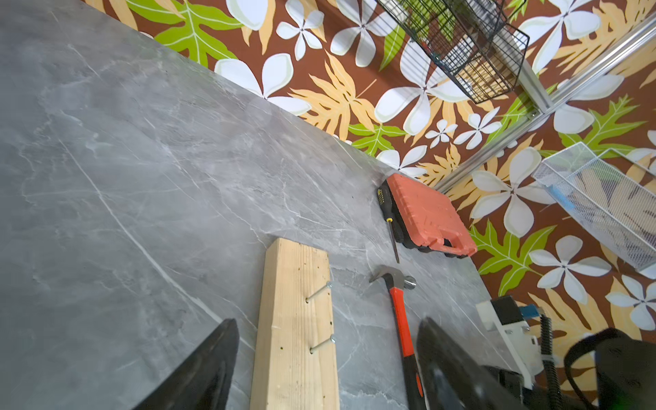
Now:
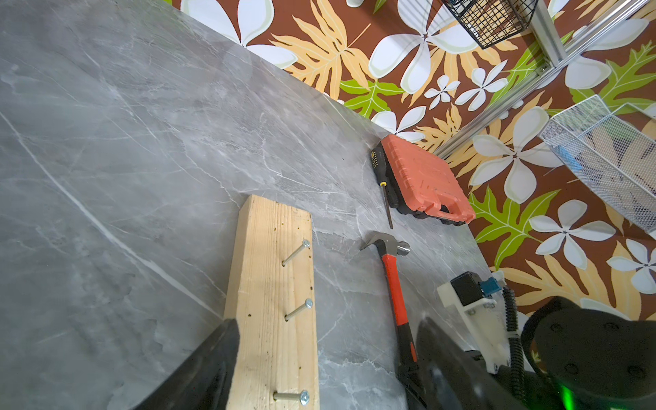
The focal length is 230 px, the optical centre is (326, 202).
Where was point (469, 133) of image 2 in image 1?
[468, 169]
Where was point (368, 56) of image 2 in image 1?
[374, 105]
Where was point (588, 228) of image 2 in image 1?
[585, 263]
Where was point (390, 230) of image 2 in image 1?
[397, 265]
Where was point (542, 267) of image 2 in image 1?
[544, 301]
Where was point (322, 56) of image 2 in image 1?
[333, 105]
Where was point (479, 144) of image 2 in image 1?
[478, 179]
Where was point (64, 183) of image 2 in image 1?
[131, 232]
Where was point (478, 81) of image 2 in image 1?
[474, 124]
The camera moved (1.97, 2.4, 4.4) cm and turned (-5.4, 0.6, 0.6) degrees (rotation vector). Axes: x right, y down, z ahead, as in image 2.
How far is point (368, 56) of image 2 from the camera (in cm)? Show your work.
Same point in image 1: (374, 105)
Lens distortion: small, but non-square pixels can throw off triangulation
Estimated depth ≈ 55.5 cm
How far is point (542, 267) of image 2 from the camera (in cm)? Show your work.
Same point in image 1: (544, 301)
Lens distortion: small
Corrected for the turn = (544, 301) rotated by (5.4, -0.6, -0.6) degrees = (533, 273)
Parallax in x = 533 - 542 = -9 px, too small to triangulate
Estimated depth ≈ 59.5 cm
